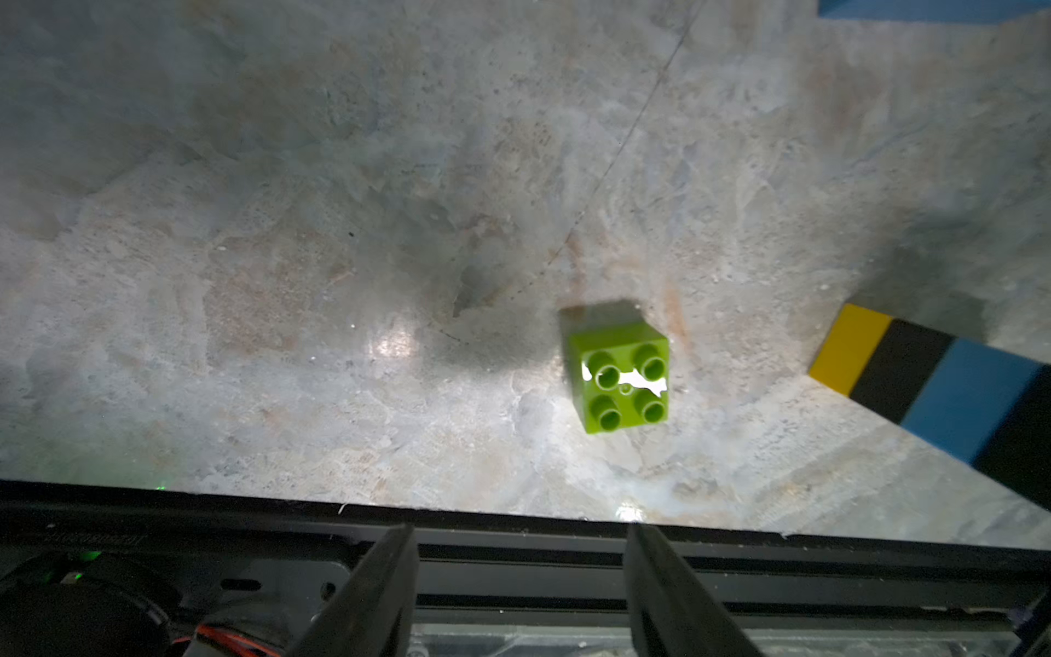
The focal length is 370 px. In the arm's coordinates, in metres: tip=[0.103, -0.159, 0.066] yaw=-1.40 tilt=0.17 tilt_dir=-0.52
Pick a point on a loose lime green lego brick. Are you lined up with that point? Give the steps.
Loose lime green lego brick: pixel (619, 376)
Where the gripper would land: (503, 414)
Error right in the picture ≈ 0.038 m
Error up in the picture ≈ 0.026 m
Picture right, in the arm's axes = (cos(yaw), sin(yaw)) = (cos(-1.40), sin(-1.40)) = (0.170, -0.985)
Picture up, in the arm's axes = (-sin(yaw), cos(yaw)) = (0.985, 0.170)
Move = error right · picture right + error up · picture up = 0.038 · (0.170, -0.985) + 0.026 · (0.985, 0.170) = (0.032, -0.033) m
Goal = tip + move = (0.103, -0.159) + (0.032, -0.033) = (0.135, -0.192) m
Length of the move = √(0.032² + (-0.033)²) = 0.046 m
Lined up (within 0.02 m)? 0.046 ≥ 0.02, so no
